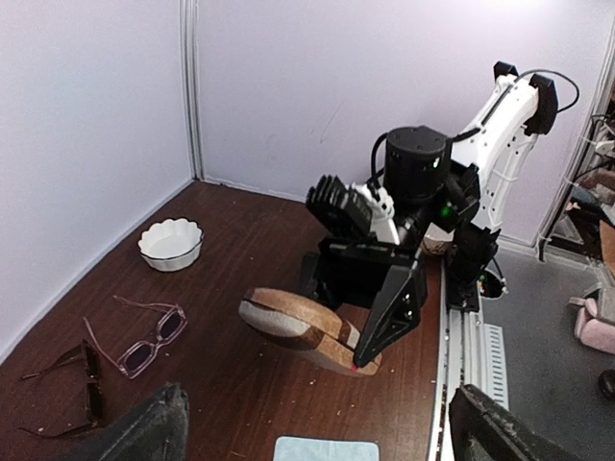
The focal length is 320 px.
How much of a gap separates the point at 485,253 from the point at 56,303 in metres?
0.84

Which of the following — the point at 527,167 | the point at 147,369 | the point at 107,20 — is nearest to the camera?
the point at 147,369

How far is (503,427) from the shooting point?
63 mm

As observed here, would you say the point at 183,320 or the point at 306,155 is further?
the point at 306,155

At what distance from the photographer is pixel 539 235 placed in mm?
728

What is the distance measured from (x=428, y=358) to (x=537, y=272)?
42.7cm

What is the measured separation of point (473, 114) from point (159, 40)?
77.2 cm

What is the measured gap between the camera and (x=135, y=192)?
2.334 feet

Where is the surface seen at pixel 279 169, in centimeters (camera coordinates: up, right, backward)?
(19.8, -10.3, -88.3)

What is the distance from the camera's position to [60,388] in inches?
14.28

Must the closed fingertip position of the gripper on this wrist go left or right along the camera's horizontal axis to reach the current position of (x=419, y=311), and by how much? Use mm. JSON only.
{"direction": "right", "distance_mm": 87}

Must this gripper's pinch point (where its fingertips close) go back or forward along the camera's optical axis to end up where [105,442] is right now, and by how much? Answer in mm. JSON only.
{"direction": "back", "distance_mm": 39}

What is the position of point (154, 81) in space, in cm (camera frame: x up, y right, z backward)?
(39.3, -39.9, -66.3)

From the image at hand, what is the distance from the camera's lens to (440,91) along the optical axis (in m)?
0.64

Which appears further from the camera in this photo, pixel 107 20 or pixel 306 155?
pixel 306 155

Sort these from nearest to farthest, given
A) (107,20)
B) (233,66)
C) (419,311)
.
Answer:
(419,311) → (107,20) → (233,66)

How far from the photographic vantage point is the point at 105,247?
2.085 ft

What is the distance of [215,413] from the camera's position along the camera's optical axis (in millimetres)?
388

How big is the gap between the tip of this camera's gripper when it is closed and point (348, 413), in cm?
36.8

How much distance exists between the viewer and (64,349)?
421mm

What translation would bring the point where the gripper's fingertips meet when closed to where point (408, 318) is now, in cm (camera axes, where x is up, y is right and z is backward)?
(-1.3, 7.7, -16.8)

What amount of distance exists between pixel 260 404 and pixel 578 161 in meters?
0.83

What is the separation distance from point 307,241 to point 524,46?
65.8 centimetres

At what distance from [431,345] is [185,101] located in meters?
0.85

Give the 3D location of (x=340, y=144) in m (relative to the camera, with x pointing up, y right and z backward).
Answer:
(0.241, 0.061, -0.786)

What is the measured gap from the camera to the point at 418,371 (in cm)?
46.7

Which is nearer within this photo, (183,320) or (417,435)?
(417,435)
